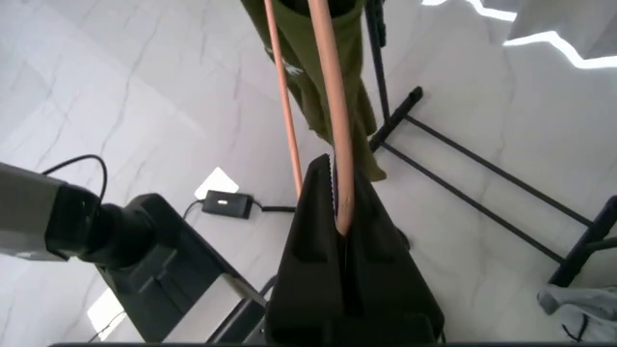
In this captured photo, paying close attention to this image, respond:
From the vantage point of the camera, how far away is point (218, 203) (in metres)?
1.30

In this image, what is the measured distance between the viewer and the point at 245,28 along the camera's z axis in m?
1.71

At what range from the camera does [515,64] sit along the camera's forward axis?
116.5cm

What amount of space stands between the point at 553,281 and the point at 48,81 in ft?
9.37

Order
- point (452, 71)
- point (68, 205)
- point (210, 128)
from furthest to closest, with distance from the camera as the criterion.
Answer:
point (210, 128)
point (452, 71)
point (68, 205)

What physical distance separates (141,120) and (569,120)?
74.79 inches

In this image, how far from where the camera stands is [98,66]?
1.94 metres

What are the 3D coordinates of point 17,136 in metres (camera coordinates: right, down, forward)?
(-1.809, -0.234, 1.916)

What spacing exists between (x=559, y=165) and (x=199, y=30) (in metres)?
1.86

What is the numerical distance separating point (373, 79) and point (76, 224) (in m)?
1.20

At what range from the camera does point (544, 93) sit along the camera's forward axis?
1.10m

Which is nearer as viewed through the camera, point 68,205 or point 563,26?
point 68,205

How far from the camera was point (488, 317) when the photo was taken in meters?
0.93

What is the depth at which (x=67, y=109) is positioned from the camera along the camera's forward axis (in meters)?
1.88

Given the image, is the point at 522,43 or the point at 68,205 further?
the point at 522,43

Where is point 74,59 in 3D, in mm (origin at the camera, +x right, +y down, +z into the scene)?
(-1549, -766, 2047)

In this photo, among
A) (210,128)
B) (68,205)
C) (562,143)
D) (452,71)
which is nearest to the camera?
(68,205)

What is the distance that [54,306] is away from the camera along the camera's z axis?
140.7 cm

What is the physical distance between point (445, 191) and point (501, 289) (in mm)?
349

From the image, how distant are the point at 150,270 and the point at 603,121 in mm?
1375

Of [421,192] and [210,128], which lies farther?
[210,128]

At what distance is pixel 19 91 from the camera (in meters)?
2.09

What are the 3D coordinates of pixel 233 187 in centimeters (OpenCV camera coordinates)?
(-31.4, 6.0, 135.2)
